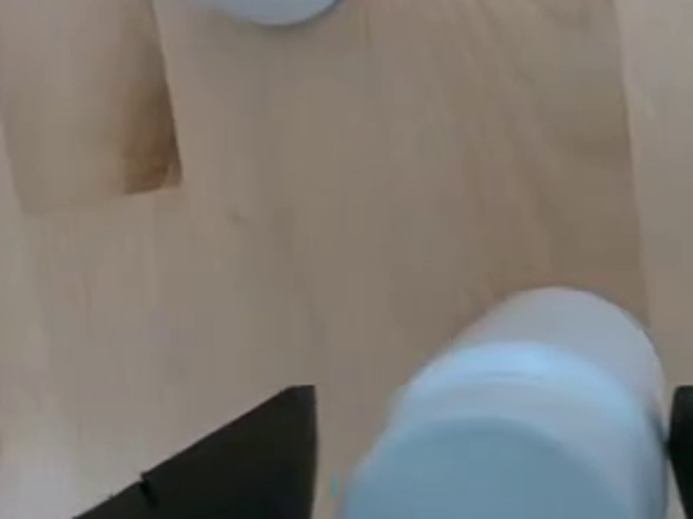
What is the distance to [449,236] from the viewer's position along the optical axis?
0.149 meters

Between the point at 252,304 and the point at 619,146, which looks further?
the point at 252,304

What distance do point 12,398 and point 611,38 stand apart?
0.541 ft

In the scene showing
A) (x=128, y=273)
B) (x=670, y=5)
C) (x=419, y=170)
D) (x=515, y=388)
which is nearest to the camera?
(x=515, y=388)

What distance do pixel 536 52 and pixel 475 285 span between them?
1.78 inches

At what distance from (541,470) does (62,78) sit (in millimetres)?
147

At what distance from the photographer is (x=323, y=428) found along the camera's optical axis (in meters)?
0.165

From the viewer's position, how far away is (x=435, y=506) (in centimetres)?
8.3

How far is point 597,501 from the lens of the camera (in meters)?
0.078

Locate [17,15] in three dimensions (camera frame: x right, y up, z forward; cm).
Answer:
(-7.5, 5.6, 18.4)

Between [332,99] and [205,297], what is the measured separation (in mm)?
53

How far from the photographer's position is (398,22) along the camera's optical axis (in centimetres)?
14.8

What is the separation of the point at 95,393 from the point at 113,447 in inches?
0.55

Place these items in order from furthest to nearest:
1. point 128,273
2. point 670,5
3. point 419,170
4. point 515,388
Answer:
point 128,273 > point 419,170 > point 670,5 > point 515,388

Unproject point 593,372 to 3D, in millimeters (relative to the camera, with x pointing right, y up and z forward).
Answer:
(31, -14, 93)

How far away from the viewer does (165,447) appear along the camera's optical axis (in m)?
0.182

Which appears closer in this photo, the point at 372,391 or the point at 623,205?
the point at 623,205

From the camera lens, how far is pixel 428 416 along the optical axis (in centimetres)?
8.6

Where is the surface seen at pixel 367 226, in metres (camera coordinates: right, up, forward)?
(0.005, 0.007, 0.156)

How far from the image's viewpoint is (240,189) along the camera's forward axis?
0.545 feet

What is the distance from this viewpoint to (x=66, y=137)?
0.182 metres

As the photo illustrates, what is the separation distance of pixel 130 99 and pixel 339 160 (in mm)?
52

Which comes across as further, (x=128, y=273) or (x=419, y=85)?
(x=128, y=273)
